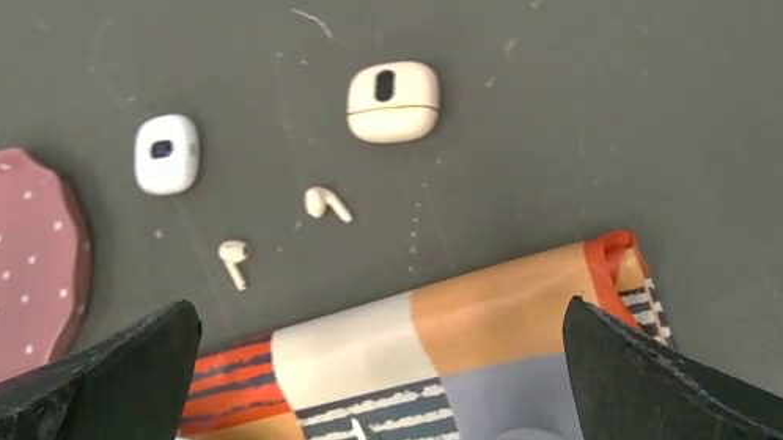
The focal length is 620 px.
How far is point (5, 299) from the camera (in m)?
0.468
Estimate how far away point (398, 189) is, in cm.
36.0
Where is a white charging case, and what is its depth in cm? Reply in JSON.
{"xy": [167, 143], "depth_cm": 40.4}
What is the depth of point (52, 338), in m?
0.443
